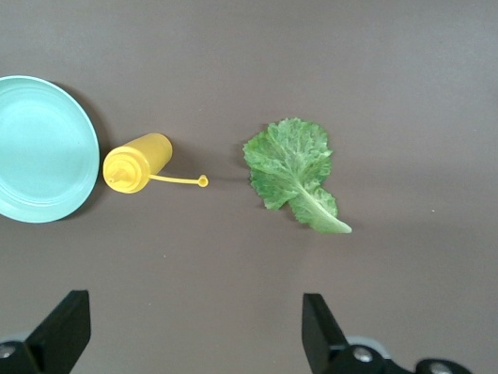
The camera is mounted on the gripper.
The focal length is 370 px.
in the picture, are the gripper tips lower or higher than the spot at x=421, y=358 higher
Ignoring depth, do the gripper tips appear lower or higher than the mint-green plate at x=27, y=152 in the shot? lower
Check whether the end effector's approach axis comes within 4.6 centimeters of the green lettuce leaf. no
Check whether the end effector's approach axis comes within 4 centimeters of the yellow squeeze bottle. no
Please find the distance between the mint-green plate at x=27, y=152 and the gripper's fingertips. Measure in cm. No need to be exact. around 44 centimeters
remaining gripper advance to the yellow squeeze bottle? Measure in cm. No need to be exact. around 20 centimeters
